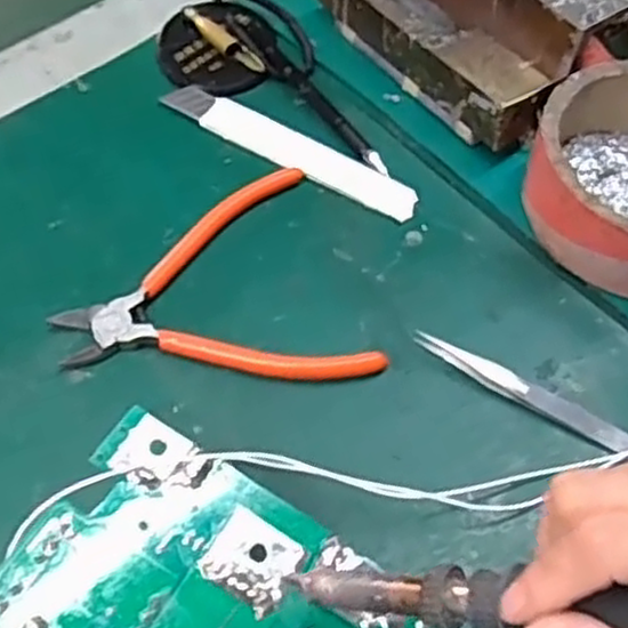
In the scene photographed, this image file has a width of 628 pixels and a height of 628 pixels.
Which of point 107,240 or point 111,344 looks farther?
point 107,240

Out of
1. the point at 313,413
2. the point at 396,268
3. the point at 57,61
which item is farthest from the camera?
the point at 57,61

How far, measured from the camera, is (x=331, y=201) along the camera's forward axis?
17.73 inches

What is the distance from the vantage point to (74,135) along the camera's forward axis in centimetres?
47.4

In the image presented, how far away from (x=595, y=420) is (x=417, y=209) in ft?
0.482

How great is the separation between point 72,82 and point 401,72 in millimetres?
188

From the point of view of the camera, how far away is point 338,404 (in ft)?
1.291

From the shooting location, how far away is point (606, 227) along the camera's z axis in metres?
0.381

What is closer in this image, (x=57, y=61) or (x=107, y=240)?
(x=107, y=240)

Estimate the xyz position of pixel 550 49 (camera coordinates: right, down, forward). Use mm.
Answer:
(129, -144, 438)

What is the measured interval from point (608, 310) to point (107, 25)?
337mm

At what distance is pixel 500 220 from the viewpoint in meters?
0.438

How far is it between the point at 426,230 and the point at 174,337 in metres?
0.141

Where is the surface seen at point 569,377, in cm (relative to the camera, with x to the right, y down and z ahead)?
(12.3, 3.0, 39.4)

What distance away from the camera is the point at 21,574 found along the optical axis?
0.300 m

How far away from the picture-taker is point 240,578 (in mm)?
304

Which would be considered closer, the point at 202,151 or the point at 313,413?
the point at 313,413

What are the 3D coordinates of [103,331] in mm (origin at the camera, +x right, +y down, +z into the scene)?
(-96, 7, 403)

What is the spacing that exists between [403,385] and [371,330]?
33 mm

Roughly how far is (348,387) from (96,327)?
120 mm

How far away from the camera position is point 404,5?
514mm

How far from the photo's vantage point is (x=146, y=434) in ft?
1.065

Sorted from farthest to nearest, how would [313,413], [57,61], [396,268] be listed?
[57,61] → [396,268] → [313,413]
